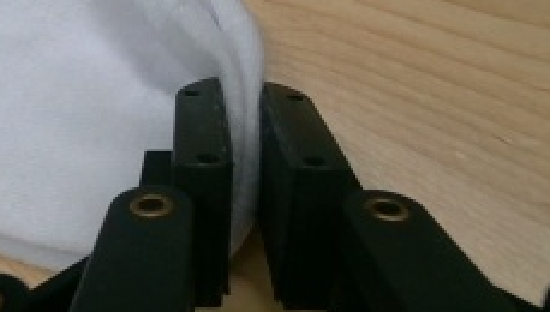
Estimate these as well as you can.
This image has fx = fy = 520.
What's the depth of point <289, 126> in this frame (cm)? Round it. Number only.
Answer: 9
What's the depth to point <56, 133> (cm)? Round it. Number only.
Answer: 10
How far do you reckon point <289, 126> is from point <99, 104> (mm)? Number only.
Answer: 41
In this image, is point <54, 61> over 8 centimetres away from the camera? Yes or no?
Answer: yes
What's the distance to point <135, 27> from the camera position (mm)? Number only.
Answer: 112
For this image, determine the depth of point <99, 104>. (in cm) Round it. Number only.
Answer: 10
